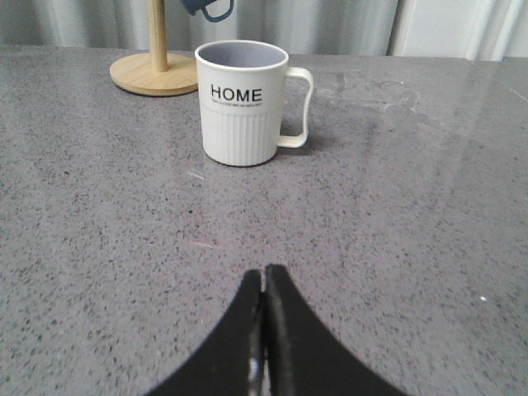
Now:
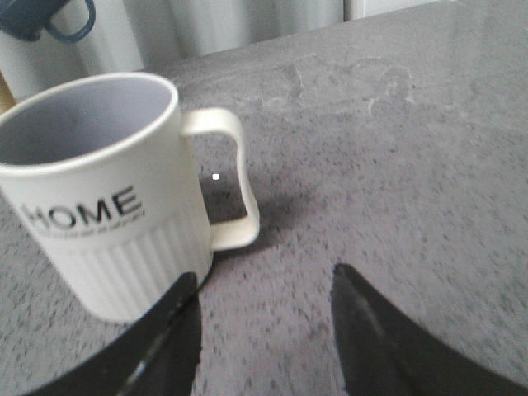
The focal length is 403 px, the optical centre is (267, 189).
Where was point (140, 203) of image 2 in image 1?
[261, 98]
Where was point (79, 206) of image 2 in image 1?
[238, 90]
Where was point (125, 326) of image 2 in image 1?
[227, 167]
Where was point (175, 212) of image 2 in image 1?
[272, 110]
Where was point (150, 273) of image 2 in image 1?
[251, 138]
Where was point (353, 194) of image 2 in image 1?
[360, 144]
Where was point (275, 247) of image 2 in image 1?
[310, 156]
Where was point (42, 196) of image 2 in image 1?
[223, 81]
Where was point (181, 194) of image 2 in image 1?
[277, 103]
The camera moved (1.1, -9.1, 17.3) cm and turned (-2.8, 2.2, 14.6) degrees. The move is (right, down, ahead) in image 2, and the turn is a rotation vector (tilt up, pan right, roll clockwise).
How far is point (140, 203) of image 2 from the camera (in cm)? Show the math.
Same point in image 1: (261, 98)
Lens distortion: small
Without the rotation = (261, 98) rotated by (2.8, -2.2, -14.6) degrees = (220, 84)
Parallax in y = 84 − 203 = -119 px
Pixels from centre = 84 − 189 = -105 px
Depth = (focal length × move down − pixels from centre × move ahead) ÷ parallax = (403 × (-9.1) − (-105) × 17.3) ÷ (-119) = (-3667.3 − (-1816.5)) ÷ (-119) = -1850.8 ÷ (-119) = 15.6 cm
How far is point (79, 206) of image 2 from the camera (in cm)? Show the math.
Same point in image 1: (238, 90)
Lens distortion: small
Without the rotation = (238, 90) rotated by (2.8, -2.2, -14.6) degrees = (195, 81)
Parallax in y = 81 − 206 = -125 px
Pixels from centre = 81 − 189 = -108 px
Depth = (focal length × move down − pixels from centre × move ahead) ÷ parallax = (403 × (-9.1) − (-108) × 17.3) ÷ (-125) = (-3667.3 − (-1868.4)) ÷ (-125) = -1798.9 ÷ (-125) = 14.4 cm
